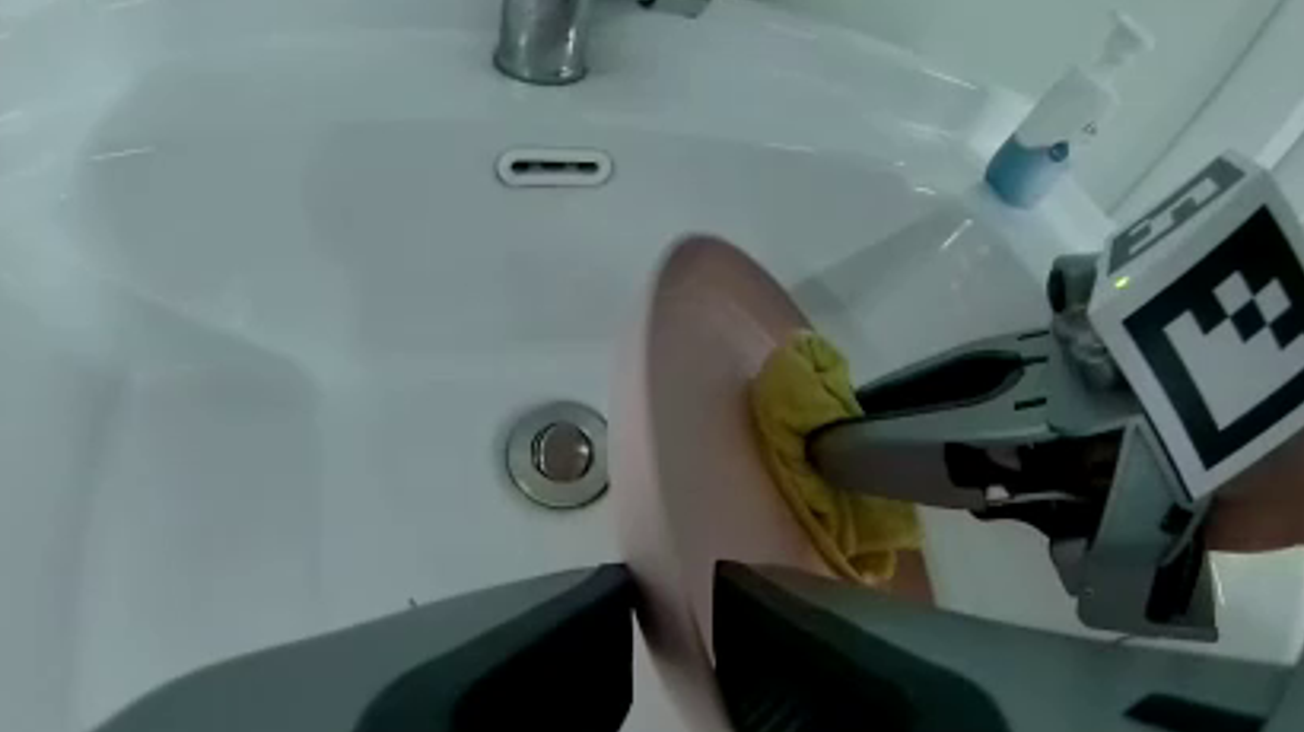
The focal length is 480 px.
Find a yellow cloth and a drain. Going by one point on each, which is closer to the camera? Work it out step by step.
Yellow cloth: at (803, 408), depth ≈ 19.2 cm
Drain: at (554, 450), depth ≈ 25.9 cm
Comparison: 19.2 < 25.9
Closer: yellow cloth
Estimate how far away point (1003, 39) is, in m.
0.479
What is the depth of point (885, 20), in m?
0.441
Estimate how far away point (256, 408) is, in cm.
21.3
